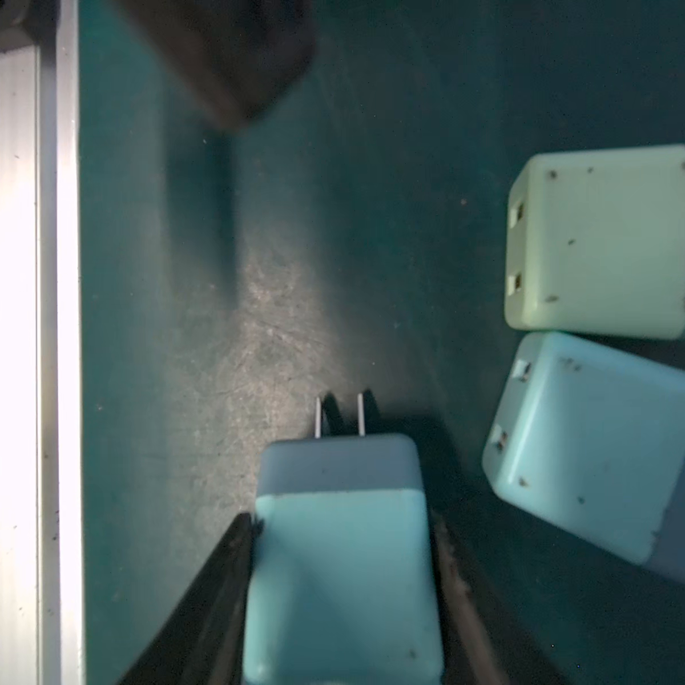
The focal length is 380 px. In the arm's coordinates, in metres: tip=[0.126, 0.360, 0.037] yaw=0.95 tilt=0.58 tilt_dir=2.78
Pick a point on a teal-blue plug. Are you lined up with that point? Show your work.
Teal-blue plug: at (621, 450)
Spot straight below the gripper: (349, 547)
Error right in the picture ≈ 0.061 m
Error up in the picture ≈ 0.024 m
Picture right, in the arm's axes = (cos(yaw), sin(yaw)) = (cos(0.95), sin(0.95)) = (0.582, 0.813)
Picture up, in the arm's axes = (-sin(yaw), cos(yaw)) = (-0.813, 0.582)
Move = error right × picture right + error up × picture up = 0.061 × (0.582, 0.813) + 0.024 × (-0.813, 0.582) = (0.016, 0.064) m
Target = tip + move = (0.126, 0.360) + (0.016, 0.064) = (0.142, 0.424) m
Length of the move = √(0.016² + 0.064²) = 0.066 m
Lined up (within 0.02 m)? 0.066 ≥ 0.02, so no
